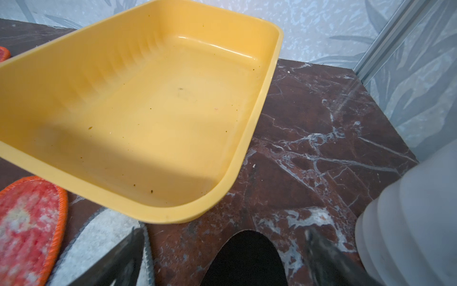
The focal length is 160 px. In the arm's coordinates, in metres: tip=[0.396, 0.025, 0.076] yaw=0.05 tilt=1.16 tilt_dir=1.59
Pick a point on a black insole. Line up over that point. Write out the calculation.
Black insole: at (244, 260)
Going straight down, the gripper lands at: (217, 252)
Gap right in the picture ≈ 0.024 m
Gap up in the picture ≈ -0.005 m
Picture right, in the arm's axes = (cos(yaw), sin(yaw)) = (cos(0.05), sin(0.05)) = (0.999, 0.050)
Picture up, in the arm's axes = (-sin(yaw), cos(yaw)) = (-0.050, 0.999)
Move = gap right × picture right + gap up × picture up = 0.024 × (0.999, 0.050) + (-0.005) × (-0.050, 0.999) = (0.024, -0.004) m
Goal = tip + move = (0.396, 0.025) + (0.024, -0.004) = (0.420, 0.021) m
Length of the move = √(0.024² + (-0.004)²) = 0.024 m
Lined up before moving (within 0.02 m)? 0.024 ≥ 0.02, so no
